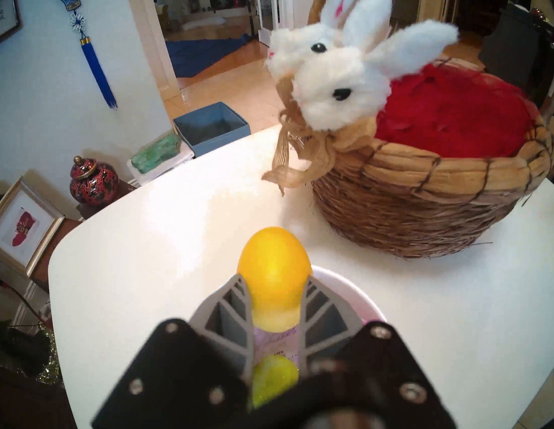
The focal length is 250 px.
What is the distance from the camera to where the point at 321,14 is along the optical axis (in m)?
0.15

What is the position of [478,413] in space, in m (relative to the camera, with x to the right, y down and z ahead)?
(0.152, 0.150, 0.135)

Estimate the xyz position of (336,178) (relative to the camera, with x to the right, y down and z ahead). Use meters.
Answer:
(0.048, -0.029, 0.191)

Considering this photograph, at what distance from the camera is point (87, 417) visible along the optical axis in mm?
153

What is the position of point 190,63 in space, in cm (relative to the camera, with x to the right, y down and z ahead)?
(-114.3, -198.4, 301.2)

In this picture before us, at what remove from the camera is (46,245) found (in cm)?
84.4

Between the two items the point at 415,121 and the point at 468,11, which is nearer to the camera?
the point at 415,121

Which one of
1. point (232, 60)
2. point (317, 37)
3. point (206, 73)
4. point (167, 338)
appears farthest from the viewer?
point (232, 60)

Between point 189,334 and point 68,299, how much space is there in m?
0.25

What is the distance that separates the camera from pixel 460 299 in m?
0.20

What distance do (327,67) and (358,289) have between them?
13.6cm

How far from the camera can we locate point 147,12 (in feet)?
5.88

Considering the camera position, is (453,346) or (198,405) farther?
(453,346)

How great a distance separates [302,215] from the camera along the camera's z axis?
27.0 cm

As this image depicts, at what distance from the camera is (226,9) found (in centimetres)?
384.6

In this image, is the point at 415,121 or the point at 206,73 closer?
the point at 415,121

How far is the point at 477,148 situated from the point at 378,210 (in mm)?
89

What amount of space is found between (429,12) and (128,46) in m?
4.56

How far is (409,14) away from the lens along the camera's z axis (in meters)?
3.50

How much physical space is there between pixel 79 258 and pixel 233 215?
187 millimetres

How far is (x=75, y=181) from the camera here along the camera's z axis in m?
0.92

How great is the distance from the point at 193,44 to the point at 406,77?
452.4 centimetres

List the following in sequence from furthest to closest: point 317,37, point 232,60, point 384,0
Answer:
point 232,60 > point 317,37 > point 384,0
